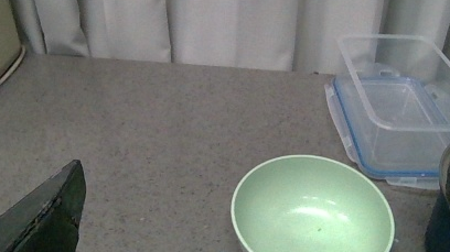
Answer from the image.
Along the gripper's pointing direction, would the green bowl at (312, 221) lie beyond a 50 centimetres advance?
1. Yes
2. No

2. No

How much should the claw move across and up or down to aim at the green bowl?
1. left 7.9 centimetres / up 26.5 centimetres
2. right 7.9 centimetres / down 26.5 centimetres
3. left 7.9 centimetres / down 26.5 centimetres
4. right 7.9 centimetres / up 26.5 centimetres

2. right 7.9 centimetres / down 26.5 centimetres

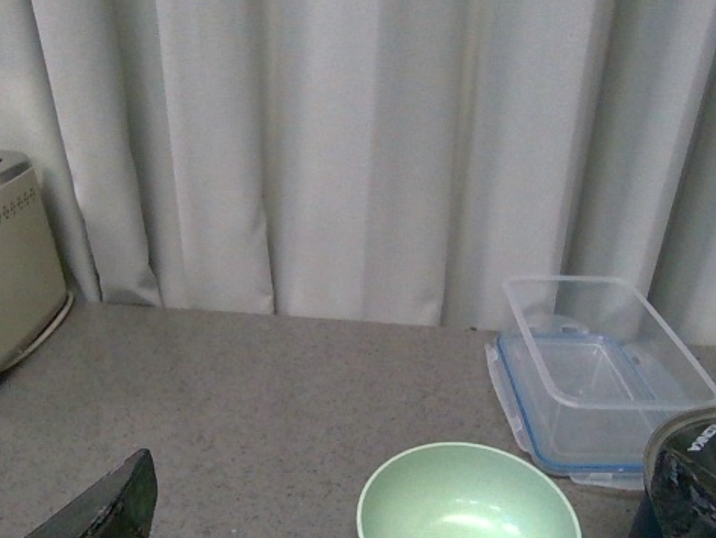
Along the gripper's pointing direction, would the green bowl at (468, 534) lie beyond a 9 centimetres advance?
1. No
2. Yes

2. Yes

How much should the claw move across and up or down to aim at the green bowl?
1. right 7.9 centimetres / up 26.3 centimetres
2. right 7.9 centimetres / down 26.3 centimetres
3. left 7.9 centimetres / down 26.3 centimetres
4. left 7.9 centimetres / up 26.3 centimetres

2. right 7.9 centimetres / down 26.3 centimetres

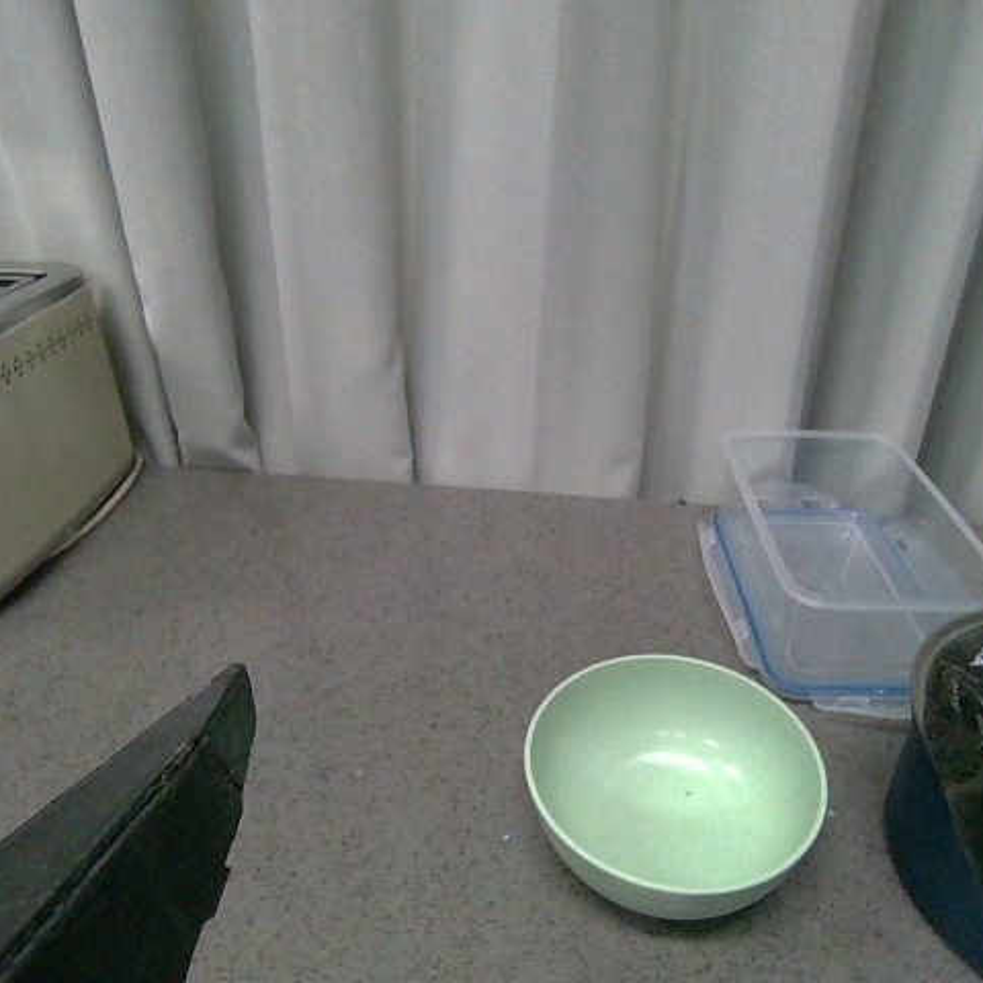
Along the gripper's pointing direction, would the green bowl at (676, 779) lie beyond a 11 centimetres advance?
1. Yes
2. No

1. Yes

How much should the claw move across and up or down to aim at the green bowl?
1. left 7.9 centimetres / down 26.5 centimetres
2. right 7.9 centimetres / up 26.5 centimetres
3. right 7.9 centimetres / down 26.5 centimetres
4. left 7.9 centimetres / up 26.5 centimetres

3. right 7.9 centimetres / down 26.5 centimetres

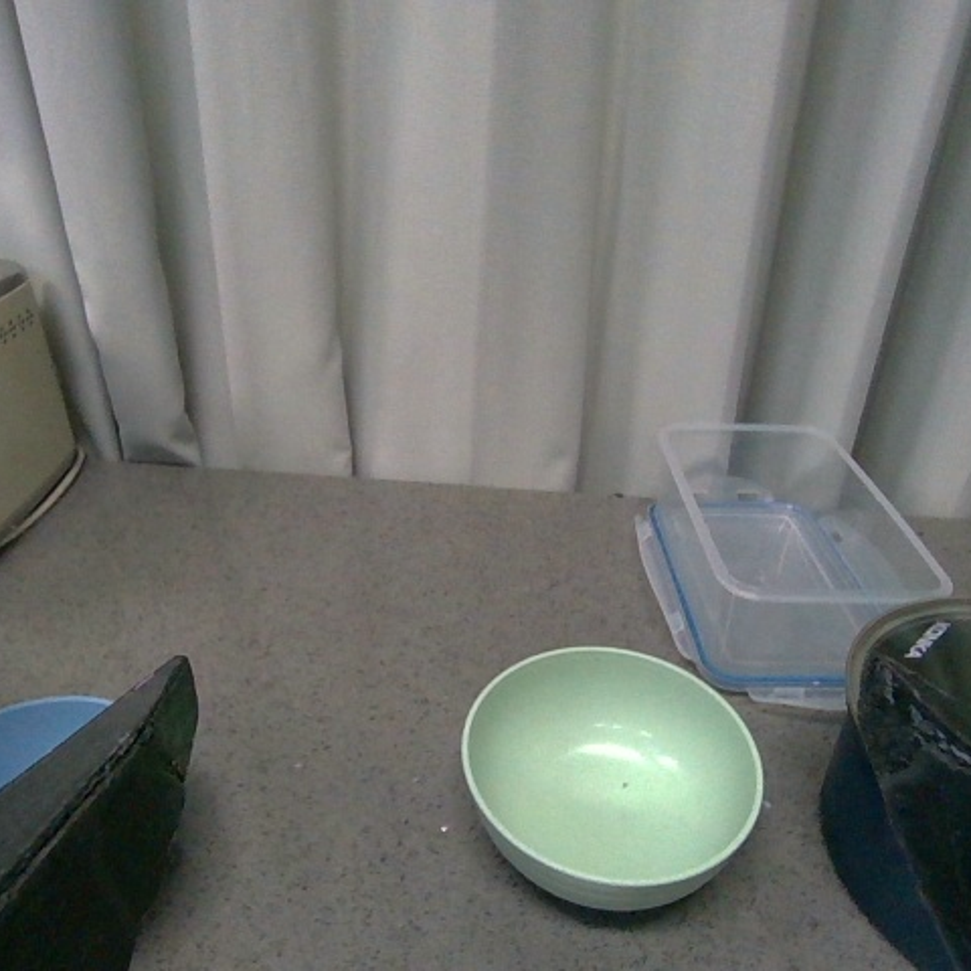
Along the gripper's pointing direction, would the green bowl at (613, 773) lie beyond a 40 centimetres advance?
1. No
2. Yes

1. No

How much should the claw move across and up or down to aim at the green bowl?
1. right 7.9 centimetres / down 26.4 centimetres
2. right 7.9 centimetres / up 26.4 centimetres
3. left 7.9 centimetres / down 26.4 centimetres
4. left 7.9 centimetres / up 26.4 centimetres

1. right 7.9 centimetres / down 26.4 centimetres

